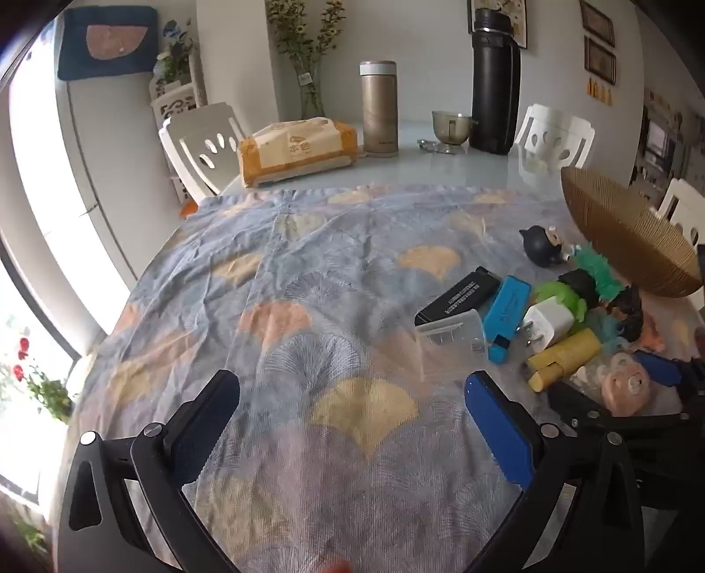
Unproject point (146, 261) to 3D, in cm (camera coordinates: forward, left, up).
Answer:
(81.4, 77.3, 12.7)

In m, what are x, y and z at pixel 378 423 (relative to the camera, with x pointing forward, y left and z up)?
(0.132, -0.015, -0.068)

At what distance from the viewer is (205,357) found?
0.540 feet

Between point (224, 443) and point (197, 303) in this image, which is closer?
point (224, 443)

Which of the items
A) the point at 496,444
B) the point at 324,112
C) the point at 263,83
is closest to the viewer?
the point at 496,444

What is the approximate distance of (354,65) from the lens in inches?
27.65

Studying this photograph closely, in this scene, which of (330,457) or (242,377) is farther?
(242,377)

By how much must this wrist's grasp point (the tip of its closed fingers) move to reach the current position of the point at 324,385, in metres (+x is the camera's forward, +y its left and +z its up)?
(0.018, 0.014, -0.017)

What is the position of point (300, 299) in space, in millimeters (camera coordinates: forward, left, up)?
(201, 37, -3)

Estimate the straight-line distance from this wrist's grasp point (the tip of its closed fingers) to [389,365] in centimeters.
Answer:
3.7

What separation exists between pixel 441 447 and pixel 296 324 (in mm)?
121

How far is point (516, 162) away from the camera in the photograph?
48.9 centimetres

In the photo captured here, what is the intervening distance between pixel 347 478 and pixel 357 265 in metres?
0.162

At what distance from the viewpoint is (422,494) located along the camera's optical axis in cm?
10.1

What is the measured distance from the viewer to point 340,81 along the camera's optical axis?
0.748 m

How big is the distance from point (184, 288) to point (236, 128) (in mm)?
711

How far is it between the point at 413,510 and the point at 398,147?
2.012 ft

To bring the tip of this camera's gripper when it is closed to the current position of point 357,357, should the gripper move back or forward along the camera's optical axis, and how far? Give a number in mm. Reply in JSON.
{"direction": "forward", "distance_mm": 31}

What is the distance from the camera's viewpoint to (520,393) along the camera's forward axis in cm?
13.3

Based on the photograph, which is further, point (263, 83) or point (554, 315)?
point (263, 83)

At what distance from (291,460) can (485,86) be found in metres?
0.727

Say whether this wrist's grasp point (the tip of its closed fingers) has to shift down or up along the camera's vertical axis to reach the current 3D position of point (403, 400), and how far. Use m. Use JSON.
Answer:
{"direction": "down", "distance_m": 0.024}

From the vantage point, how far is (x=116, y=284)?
70.2 cm

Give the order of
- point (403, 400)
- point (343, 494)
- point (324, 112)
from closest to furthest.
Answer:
point (343, 494) → point (403, 400) → point (324, 112)

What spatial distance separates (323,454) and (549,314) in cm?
16.1

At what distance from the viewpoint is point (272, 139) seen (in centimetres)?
36.2

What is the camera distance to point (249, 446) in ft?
0.399
